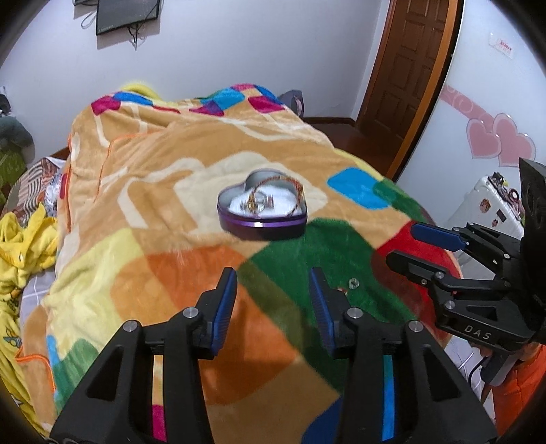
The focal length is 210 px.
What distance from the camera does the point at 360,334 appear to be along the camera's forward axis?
0.200 ft

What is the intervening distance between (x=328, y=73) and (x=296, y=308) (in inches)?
78.50

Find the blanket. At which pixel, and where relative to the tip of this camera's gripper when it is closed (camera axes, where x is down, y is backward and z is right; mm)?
[143,191], offset (-74, -113, -176)

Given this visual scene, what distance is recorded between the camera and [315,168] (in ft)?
1.10

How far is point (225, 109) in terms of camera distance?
0.66 meters

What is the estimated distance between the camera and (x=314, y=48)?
1263 millimetres

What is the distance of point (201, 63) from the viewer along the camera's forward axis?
3.424 feet

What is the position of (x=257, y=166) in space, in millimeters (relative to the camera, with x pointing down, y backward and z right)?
(-87, -327, -25)

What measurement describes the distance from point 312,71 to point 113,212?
1.84 meters

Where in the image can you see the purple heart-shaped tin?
(262, 213)

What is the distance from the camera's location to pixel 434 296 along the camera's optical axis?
0.09m

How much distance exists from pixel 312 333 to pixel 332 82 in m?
2.07

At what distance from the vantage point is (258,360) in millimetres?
128

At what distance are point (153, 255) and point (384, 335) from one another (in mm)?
188

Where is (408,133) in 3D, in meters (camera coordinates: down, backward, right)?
(-0.503, -0.957, 0.779)

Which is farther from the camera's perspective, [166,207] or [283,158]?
[283,158]

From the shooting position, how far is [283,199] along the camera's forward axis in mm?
248

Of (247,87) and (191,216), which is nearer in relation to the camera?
(191,216)

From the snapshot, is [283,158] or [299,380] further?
[283,158]
